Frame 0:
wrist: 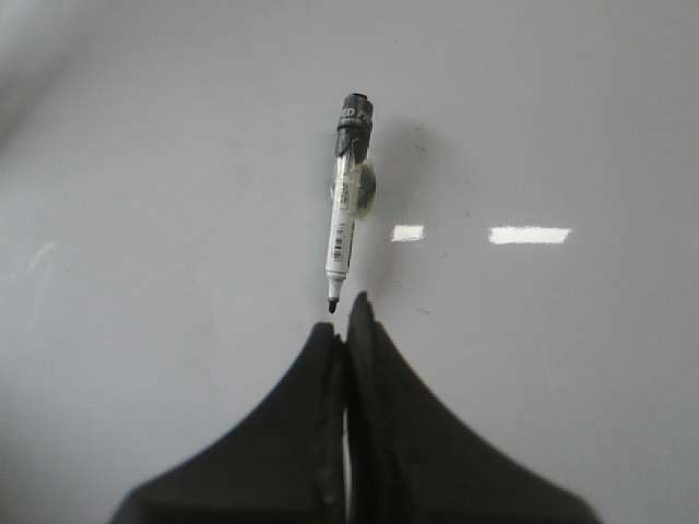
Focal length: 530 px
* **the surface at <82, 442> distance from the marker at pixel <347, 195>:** 228 millimeters
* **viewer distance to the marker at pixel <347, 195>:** 321 millimeters
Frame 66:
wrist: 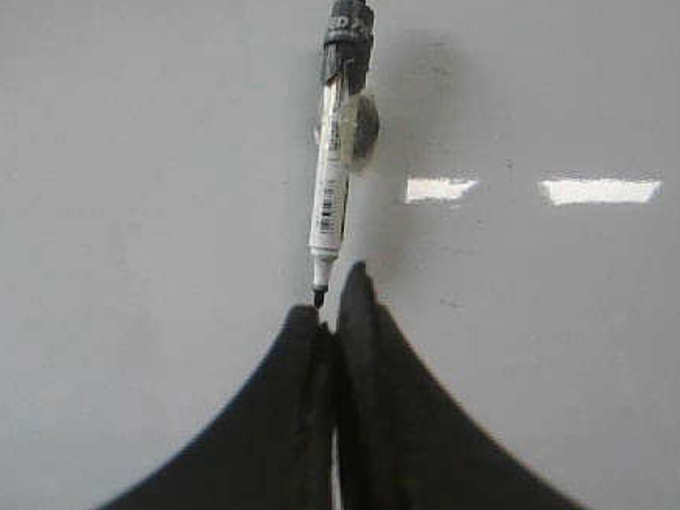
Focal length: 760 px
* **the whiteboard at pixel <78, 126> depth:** 354 millimeters
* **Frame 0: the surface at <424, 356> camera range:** 341 millimeters
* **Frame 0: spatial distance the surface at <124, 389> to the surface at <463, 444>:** 319 millimeters
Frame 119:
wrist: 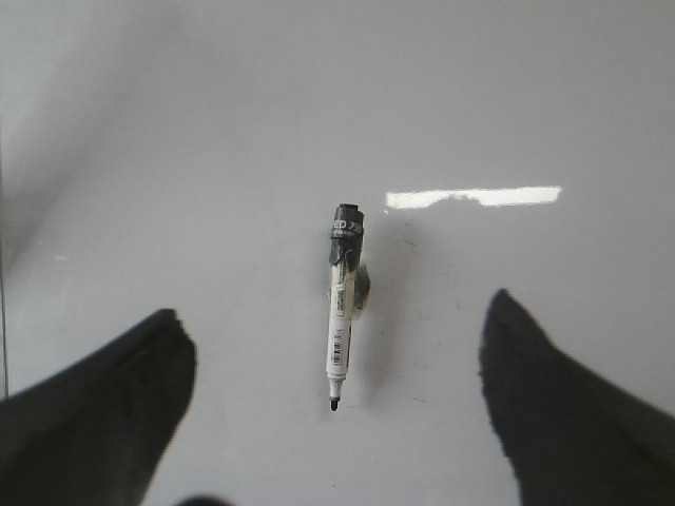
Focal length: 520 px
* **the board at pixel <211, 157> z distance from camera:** 369 millimeters
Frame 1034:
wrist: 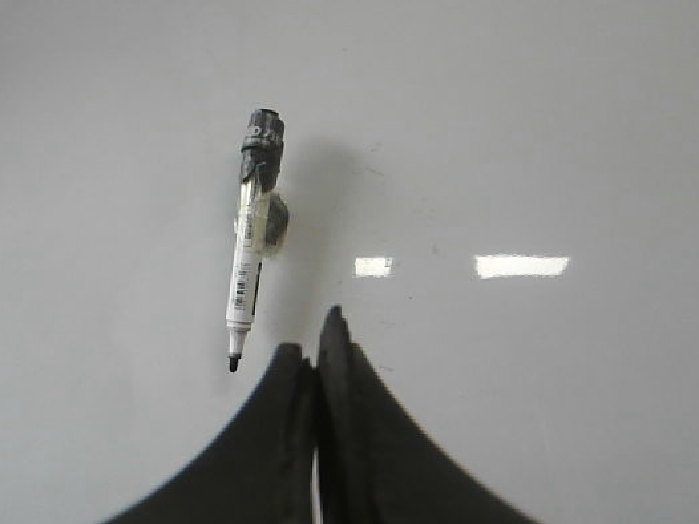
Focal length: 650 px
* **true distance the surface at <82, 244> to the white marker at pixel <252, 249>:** 99 millimeters
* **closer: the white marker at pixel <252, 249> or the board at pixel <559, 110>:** the white marker
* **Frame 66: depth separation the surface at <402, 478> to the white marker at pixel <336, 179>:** 242 millimeters
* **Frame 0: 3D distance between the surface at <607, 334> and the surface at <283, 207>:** 221 millimeters
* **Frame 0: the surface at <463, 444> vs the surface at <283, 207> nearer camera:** the surface at <463, 444>
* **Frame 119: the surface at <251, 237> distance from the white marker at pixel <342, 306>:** 84 millimeters
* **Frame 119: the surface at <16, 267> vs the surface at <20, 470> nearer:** the surface at <20, 470>
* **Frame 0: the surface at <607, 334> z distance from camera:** 340 millimeters
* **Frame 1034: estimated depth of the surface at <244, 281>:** 317 millimeters
